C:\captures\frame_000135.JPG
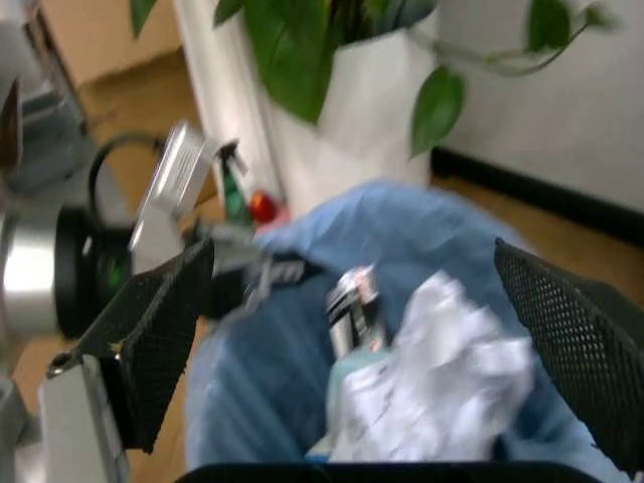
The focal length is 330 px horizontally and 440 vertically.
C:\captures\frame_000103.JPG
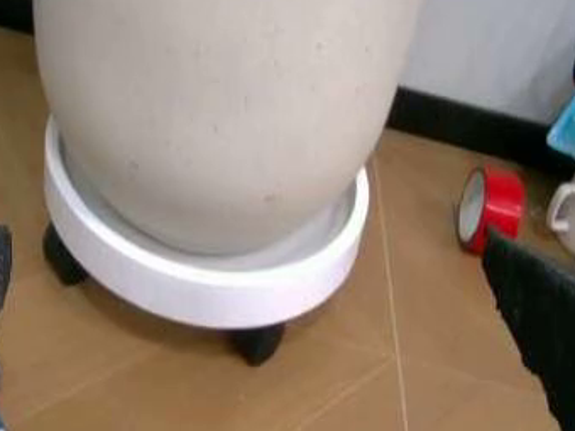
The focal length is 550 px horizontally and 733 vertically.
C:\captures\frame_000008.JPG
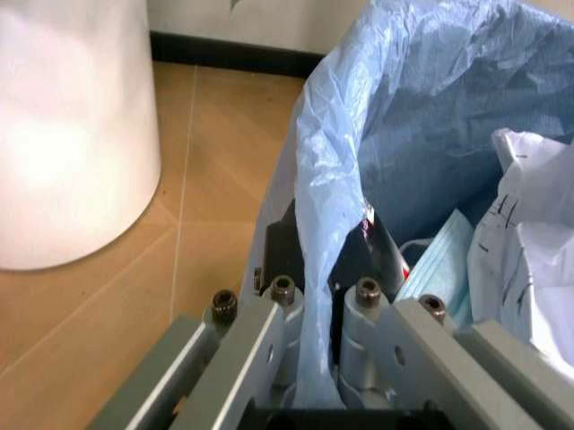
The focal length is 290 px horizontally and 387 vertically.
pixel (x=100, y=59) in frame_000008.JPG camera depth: 13.9 inches
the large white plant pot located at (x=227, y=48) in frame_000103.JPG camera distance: 16.6 inches
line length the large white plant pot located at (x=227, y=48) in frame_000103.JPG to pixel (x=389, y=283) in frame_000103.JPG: 16.7 inches
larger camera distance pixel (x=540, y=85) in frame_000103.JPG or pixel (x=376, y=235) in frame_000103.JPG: pixel (x=540, y=85) in frame_000103.JPG
